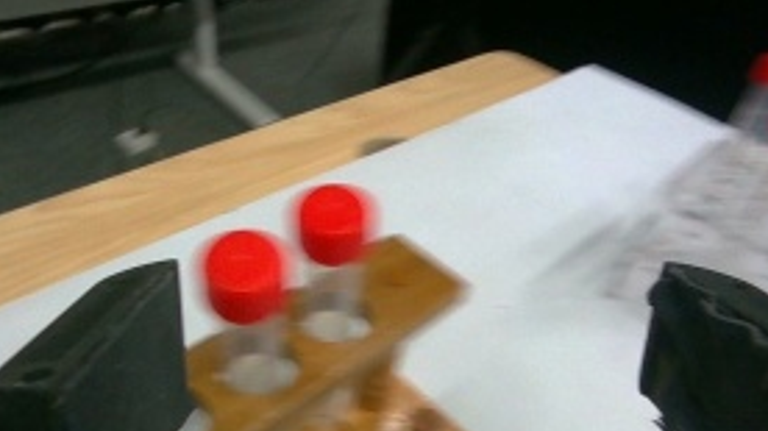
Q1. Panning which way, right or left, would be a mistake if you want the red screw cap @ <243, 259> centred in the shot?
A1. right

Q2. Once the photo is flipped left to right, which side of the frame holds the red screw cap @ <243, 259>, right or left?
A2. right

